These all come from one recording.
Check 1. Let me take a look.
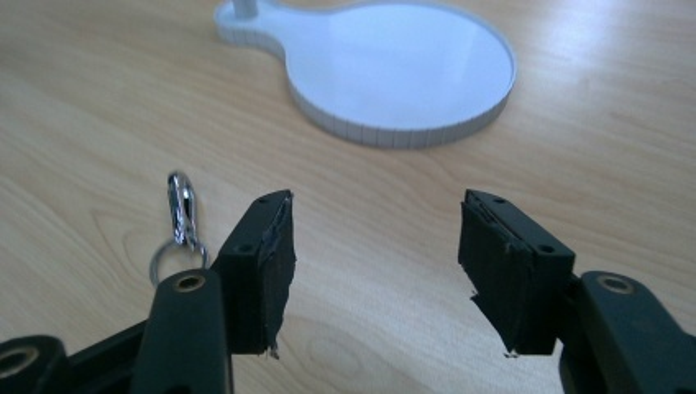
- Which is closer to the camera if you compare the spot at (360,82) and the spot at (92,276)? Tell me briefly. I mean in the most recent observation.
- Looks like the spot at (92,276).
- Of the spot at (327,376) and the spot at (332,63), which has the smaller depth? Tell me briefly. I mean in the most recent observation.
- The spot at (327,376), by the look of it.
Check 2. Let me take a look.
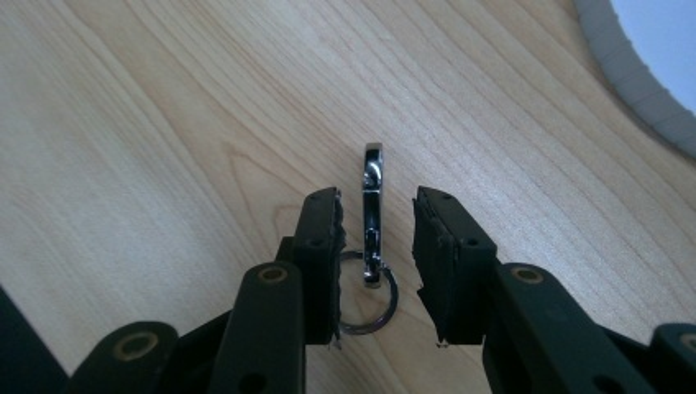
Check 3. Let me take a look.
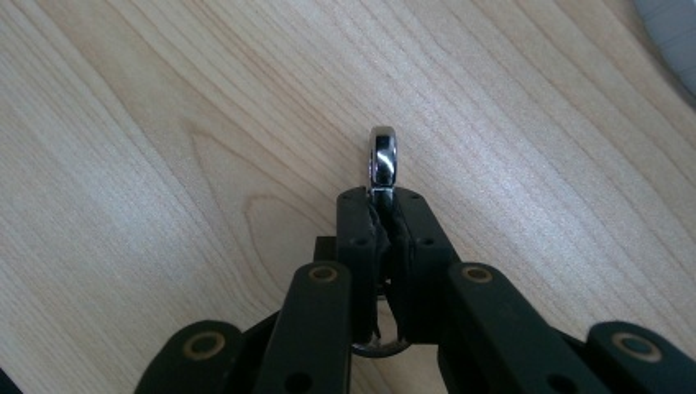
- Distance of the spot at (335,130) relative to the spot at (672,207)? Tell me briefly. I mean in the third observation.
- Roughly 10.6 cm in a straight line.
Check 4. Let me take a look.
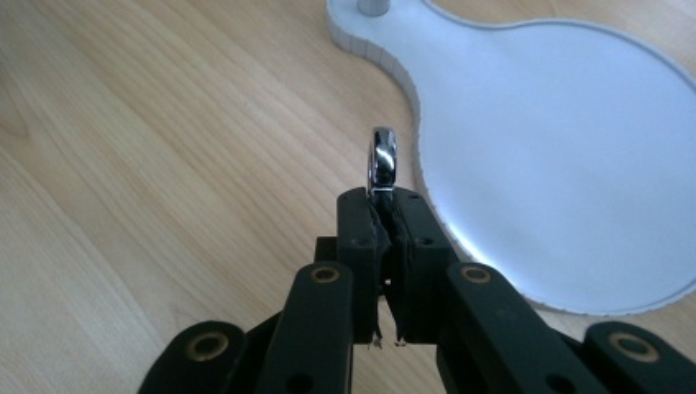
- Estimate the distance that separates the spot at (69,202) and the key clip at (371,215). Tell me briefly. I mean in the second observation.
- approx 11.8 cm
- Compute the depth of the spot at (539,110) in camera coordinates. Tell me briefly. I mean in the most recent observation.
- About 19.9 cm from the camera.
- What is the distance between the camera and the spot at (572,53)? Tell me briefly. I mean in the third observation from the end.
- It's roughly 13.4 cm from the lens.
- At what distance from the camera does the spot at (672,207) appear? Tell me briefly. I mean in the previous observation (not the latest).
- 10.9 cm.
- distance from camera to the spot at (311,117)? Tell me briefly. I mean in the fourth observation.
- Close to 21.2 cm.
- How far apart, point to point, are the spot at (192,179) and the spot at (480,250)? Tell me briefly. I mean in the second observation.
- roughly 10.8 cm
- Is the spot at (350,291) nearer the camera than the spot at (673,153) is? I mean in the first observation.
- Yes
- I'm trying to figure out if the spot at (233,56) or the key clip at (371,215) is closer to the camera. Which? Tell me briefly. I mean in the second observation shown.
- The key clip at (371,215) is the nearer one.
